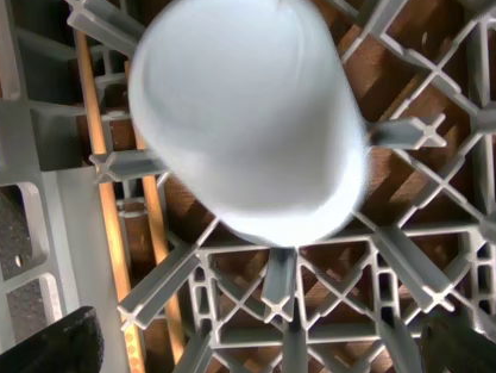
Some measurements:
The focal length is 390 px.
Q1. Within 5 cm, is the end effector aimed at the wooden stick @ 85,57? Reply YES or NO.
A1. NO

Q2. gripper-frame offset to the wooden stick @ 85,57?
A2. left: 9.0 cm, then up: 4.9 cm, then forward: 13.8 cm

